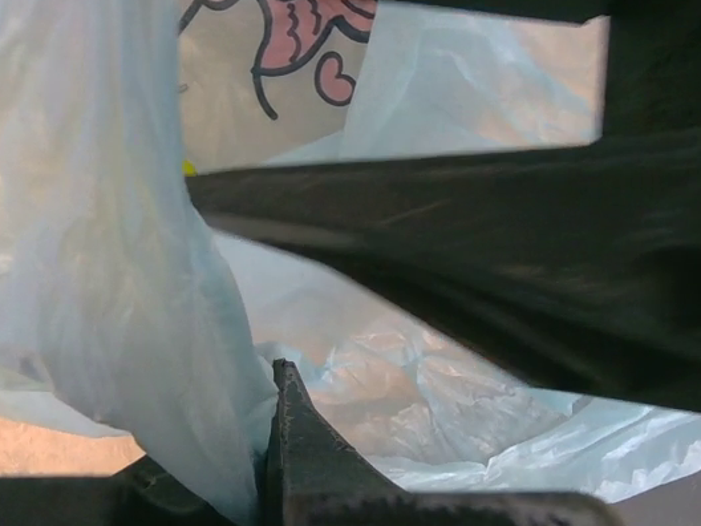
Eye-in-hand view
If I drew a straight line from pixel <250, 125> to pixel <28, 518>, how long would it be, in cm? About 21.3 centimetres
Tell me the distance between pixel <523, 172> and pixel <239, 37>. (Unit: cm) About 19.0 centimetres
Between pixel <482, 522> and pixel <317, 469>, how far is it, in cm? About 4.9 centimetres
Which of pixel <221, 63> and pixel <482, 522> is the camera farther from? Pixel <221, 63>
Need the farther of pixel <250, 125> and pixel <317, 469> from the camera. Pixel <250, 125>
Give me the depth of pixel <523, 172>. (Unit: cm) About 6.4 centimetres
Between pixel <28, 518> and pixel <239, 37>, which is nearer the lens? Pixel <28, 518>
